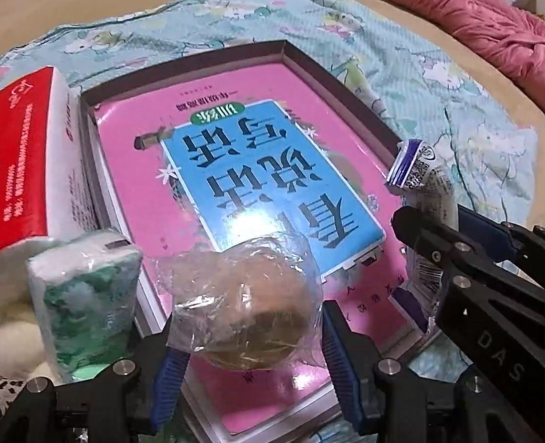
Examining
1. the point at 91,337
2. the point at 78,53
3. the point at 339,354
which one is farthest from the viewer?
the point at 78,53

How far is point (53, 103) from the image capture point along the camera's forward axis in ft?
0.509

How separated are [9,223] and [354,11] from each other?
0.547 metres

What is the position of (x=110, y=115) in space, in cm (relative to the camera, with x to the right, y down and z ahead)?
(-14.6, -9.7, 23.7)

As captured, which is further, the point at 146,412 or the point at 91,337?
the point at 91,337

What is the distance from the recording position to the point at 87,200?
0.167 meters

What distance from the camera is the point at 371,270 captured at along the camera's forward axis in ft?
0.662

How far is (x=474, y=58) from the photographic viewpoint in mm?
450

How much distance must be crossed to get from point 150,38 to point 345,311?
1.305 ft

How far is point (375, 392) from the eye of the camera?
0.069 m

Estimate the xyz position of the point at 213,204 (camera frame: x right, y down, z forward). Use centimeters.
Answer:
(-4.1, -1.2, 21.0)

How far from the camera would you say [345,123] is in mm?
275

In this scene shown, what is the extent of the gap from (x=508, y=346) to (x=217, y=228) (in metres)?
0.177

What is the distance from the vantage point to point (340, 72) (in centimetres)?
31.2

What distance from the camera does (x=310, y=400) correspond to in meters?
0.149

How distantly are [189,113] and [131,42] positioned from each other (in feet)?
0.667

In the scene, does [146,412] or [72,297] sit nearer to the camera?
[146,412]

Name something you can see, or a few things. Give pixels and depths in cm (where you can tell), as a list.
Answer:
- clear bag (243, 305)
- green-patterned tissue pack (82, 300): 10.3 cm
- blue cartoon sheet (459, 119): 30.7 cm
- shallow tray (335, 73)
- red tissue box (12, 174): 11.4 cm
